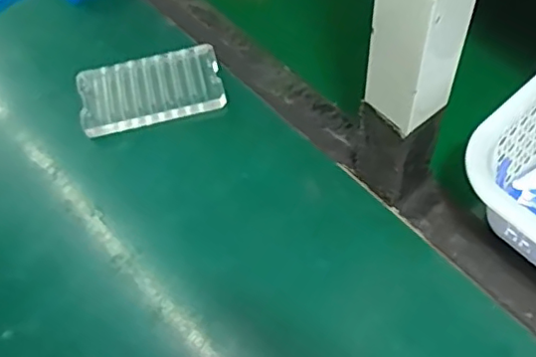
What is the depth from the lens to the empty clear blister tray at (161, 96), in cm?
53.2
